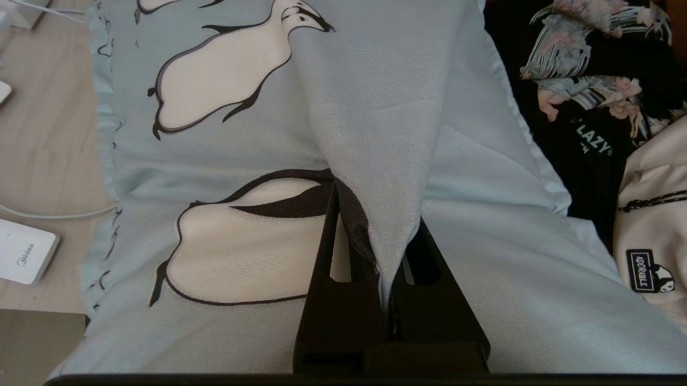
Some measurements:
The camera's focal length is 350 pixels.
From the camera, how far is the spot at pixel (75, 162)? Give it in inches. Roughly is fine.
approx. 15 in

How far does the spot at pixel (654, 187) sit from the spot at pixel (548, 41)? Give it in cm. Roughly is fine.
approx. 20 cm

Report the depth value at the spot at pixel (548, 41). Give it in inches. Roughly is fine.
approx. 16 in

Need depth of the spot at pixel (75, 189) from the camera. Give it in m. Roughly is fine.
approx. 0.36 m

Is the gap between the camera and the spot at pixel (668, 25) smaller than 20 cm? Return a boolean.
false

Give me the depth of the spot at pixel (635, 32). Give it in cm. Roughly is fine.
approx. 39 cm

